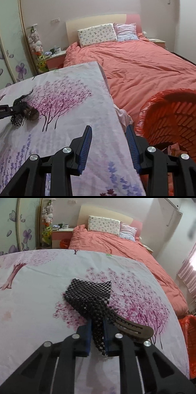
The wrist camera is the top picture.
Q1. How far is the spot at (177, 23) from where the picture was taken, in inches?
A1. 73.4 inches, roughly.

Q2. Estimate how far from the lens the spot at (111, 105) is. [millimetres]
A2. 225 millimetres.

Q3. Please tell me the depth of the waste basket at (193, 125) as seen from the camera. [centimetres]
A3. 25.0 centimetres, roughly.

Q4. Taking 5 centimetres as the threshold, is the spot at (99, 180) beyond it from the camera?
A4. yes

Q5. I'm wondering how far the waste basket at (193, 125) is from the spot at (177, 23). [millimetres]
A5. 3016 millimetres or so.

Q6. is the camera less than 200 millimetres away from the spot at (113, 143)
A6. yes

